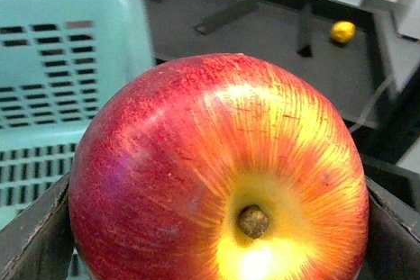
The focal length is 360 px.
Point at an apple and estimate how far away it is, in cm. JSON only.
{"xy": [195, 157], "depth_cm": 7.0}
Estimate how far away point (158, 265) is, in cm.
6.8
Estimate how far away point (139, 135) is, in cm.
7.1
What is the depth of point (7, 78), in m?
0.357
